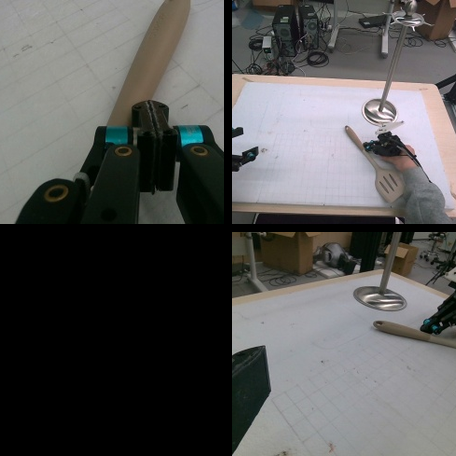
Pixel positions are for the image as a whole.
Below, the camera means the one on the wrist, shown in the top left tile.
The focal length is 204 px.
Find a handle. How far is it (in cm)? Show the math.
Location: (158, 48)
Edges: (135, 56), (165, 69)
Size in the image = sqrt((165 - 135)^2 + (69 - 56)^2) = 33 px
Actual size: about 1.7 cm
Distance from the camera = focal length * actual size / size in the image = 204 * 1.7 / 33 = 10.5 cm
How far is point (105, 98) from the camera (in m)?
0.125
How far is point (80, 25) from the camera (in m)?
0.162
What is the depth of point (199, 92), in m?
0.119
